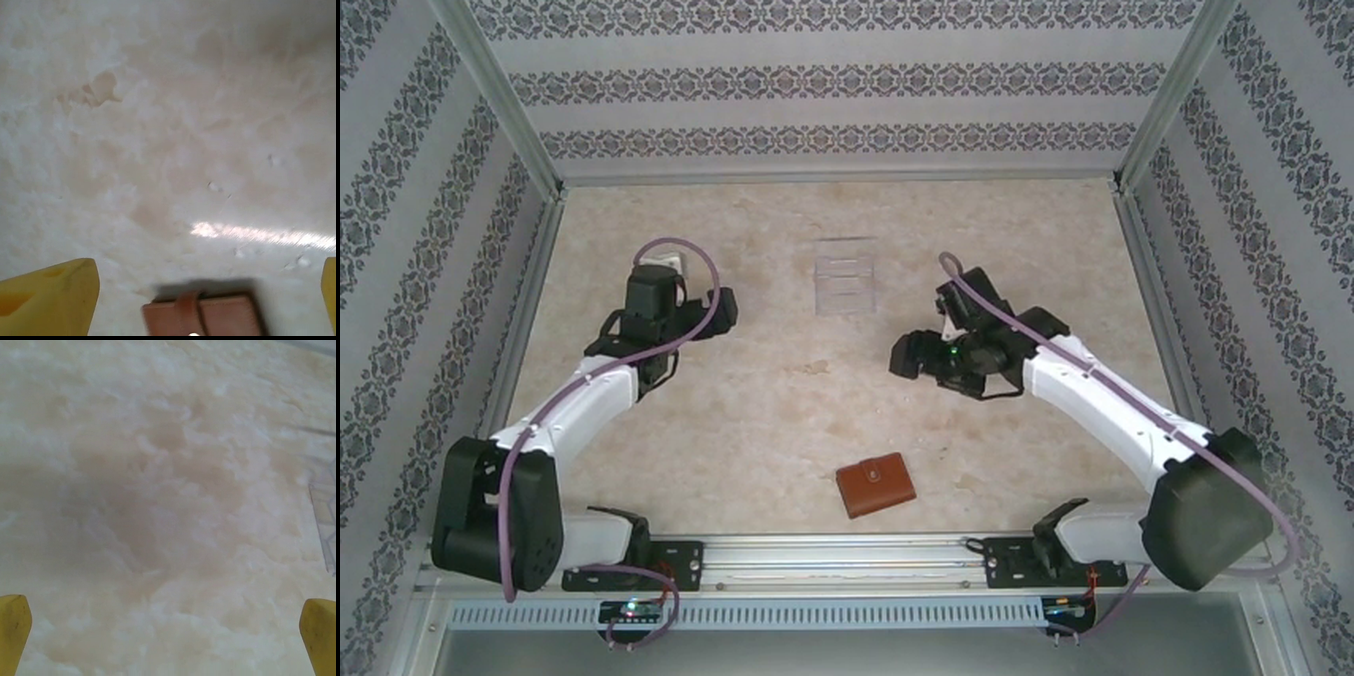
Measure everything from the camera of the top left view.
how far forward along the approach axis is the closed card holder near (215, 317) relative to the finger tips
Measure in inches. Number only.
3.3
